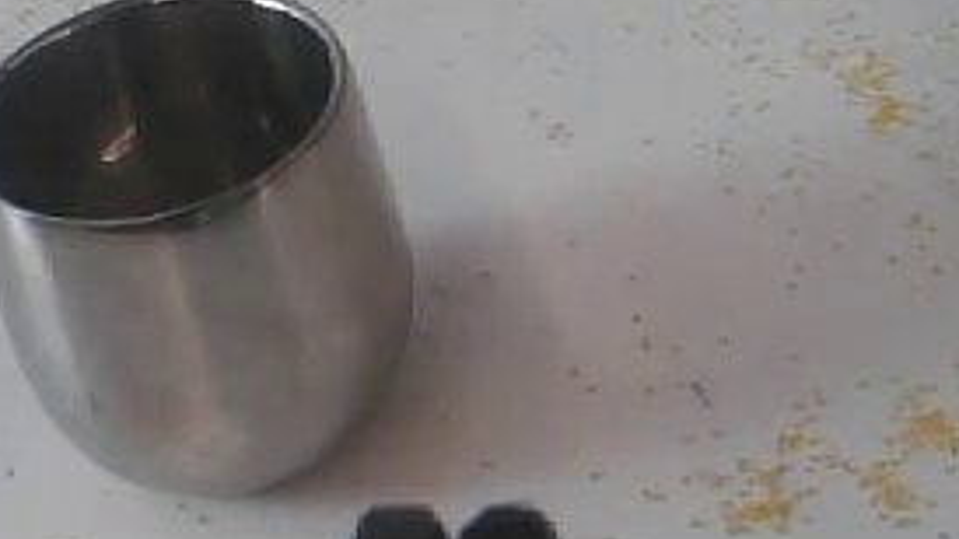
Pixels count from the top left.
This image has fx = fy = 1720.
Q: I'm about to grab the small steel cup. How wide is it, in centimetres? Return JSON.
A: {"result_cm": 6.9}
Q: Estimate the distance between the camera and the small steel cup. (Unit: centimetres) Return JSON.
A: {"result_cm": 27.1}
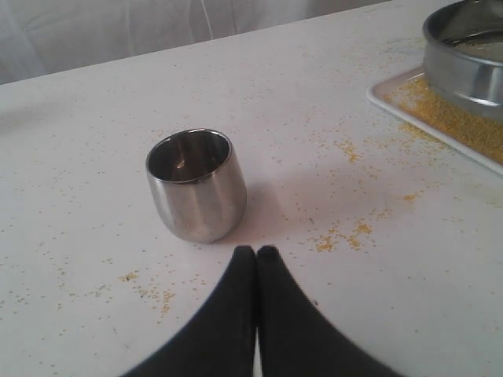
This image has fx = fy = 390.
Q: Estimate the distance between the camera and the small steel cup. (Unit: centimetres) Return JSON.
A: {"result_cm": 26.8}
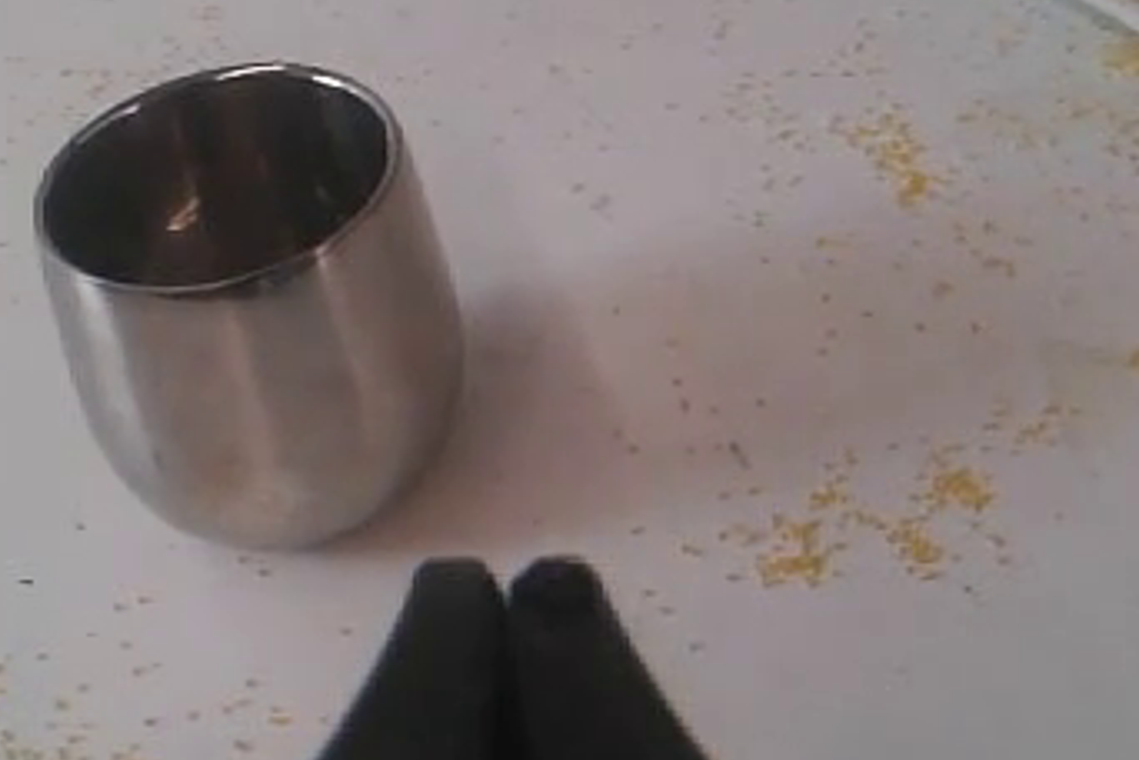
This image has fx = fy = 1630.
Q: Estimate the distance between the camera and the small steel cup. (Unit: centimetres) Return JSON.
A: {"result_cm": 32.0}
